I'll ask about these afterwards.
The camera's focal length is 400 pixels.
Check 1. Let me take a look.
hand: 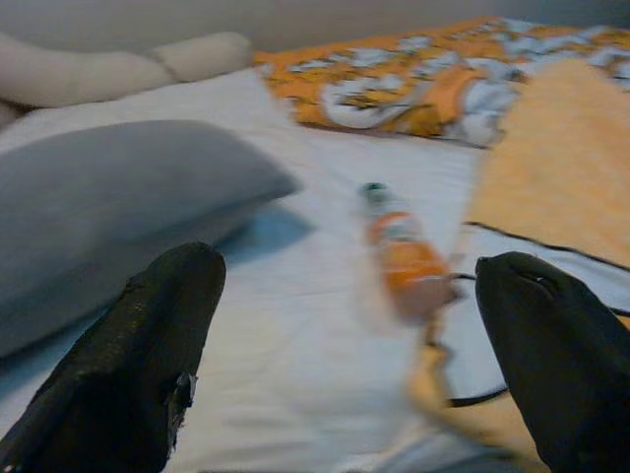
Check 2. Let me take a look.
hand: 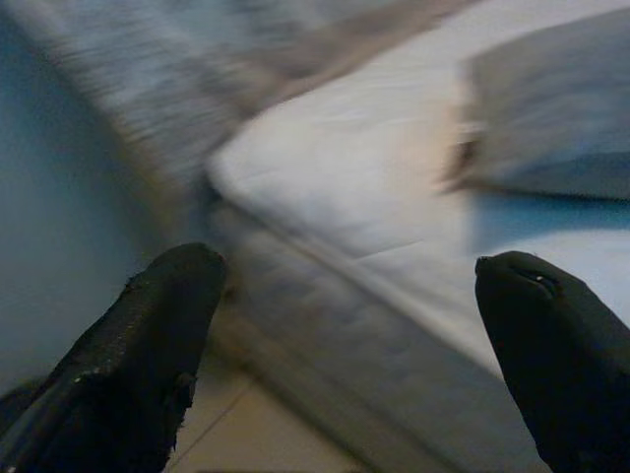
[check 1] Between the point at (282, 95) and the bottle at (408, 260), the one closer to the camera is the bottle at (408, 260).
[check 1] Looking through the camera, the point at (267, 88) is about 40.0 in away.
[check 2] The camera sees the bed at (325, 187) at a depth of 19.1 in.
